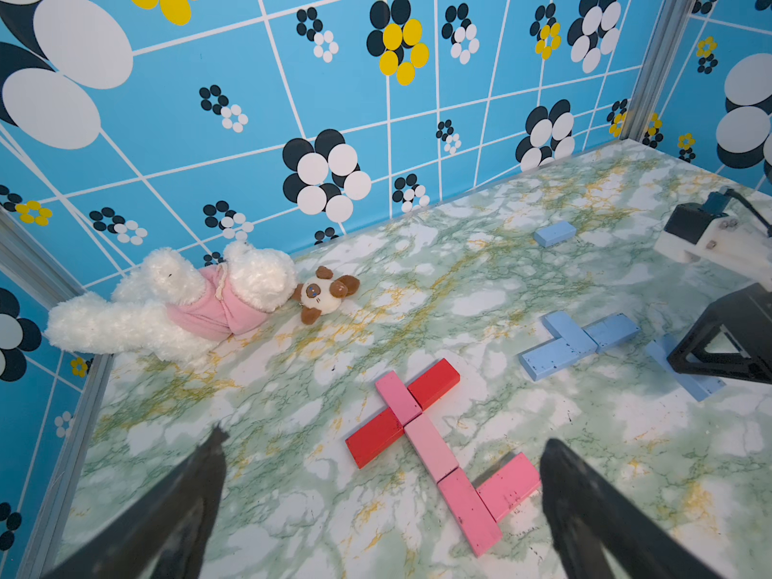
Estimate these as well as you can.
- line length the fluffy white plush toy at 175,308 to the blue block at 558,232: 58.5 cm
- the blue block at 558,232 depth (from camera): 54.9 cm
- the fluffy white plush toy at 175,308 or the pink foot block at 513,483 in front: the pink foot block
